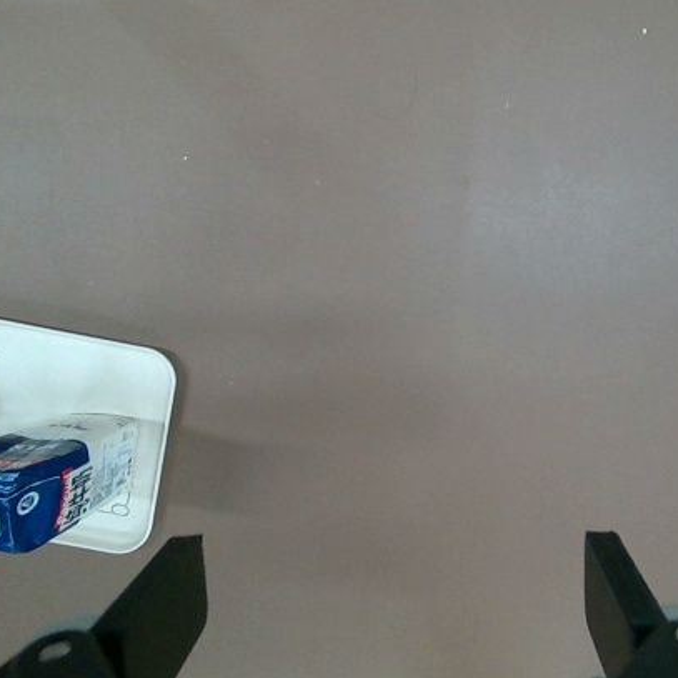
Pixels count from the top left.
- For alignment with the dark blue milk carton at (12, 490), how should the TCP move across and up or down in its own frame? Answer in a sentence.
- The gripper should go 0.259 metres to the left and 0.085 metres down.
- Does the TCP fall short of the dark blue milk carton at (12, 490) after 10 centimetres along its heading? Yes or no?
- yes
